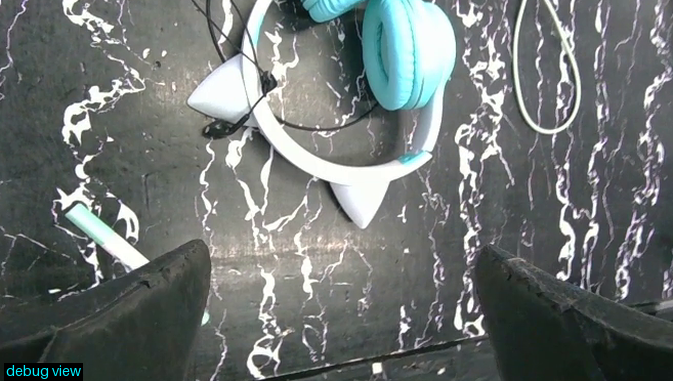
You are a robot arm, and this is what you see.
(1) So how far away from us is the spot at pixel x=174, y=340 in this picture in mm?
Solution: 117 mm
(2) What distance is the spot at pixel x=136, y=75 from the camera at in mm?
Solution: 310 mm
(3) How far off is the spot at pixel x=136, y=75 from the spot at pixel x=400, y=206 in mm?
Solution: 237 mm
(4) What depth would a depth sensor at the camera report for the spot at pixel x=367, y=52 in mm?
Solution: 363 mm
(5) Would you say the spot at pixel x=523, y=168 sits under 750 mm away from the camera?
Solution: yes
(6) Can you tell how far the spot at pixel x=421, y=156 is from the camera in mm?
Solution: 352 mm
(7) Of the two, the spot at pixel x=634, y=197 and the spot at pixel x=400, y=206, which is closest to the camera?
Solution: the spot at pixel x=400, y=206
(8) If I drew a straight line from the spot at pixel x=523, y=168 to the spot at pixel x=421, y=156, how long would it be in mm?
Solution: 167 mm
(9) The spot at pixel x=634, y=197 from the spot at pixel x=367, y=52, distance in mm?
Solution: 404 mm
